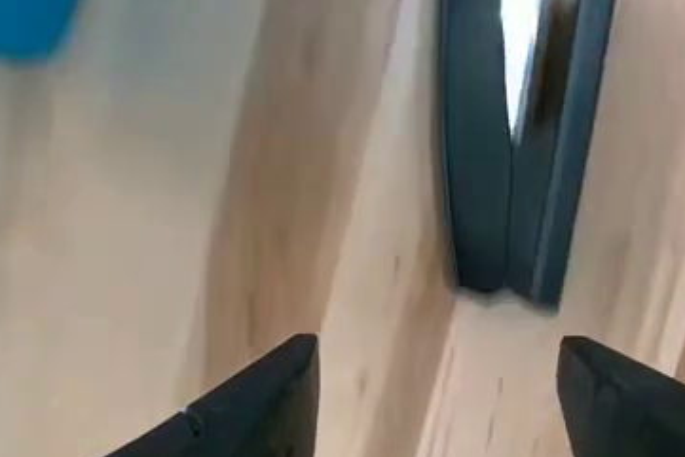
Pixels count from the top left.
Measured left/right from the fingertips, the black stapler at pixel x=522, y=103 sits 1.3 inches right.
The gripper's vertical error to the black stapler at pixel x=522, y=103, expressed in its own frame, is 1.5 inches up.
